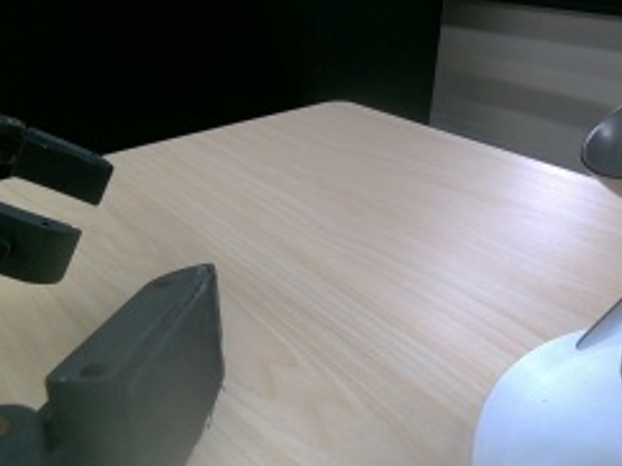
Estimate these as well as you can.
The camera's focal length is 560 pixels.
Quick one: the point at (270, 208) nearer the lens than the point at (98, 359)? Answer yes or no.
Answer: No
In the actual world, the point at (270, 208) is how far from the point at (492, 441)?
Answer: 26.8cm
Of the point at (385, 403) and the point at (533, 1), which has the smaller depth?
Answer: The point at (385, 403)
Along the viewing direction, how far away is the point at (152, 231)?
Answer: 41.0cm
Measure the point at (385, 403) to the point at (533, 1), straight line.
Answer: 103.3cm
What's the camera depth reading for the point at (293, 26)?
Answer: 154.8cm
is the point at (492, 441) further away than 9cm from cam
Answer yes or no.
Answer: Yes
